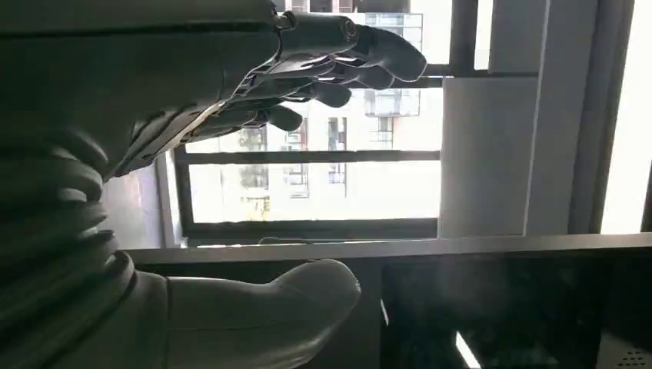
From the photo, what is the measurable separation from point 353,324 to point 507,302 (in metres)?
0.157

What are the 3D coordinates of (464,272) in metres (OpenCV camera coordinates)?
(0.133, 0.081, 0.316)

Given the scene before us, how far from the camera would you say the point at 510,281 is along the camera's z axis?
0.325 metres

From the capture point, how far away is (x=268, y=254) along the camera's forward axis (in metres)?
0.294

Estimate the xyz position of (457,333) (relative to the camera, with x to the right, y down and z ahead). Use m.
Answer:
(0.131, 0.145, 0.329)

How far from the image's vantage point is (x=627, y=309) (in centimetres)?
34.6

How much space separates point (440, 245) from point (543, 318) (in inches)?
5.46

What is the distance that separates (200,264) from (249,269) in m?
0.042

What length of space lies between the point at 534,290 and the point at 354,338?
0.187 m

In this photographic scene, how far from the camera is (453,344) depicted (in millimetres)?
330

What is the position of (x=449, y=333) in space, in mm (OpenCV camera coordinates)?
(123, 145, 328)

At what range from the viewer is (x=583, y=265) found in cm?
32.8

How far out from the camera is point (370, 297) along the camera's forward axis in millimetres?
308

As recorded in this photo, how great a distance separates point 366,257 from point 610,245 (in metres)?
0.243

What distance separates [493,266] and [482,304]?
40 mm

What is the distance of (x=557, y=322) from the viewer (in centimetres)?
34.2

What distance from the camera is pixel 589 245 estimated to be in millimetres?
322

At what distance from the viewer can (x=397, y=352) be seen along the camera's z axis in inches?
12.71
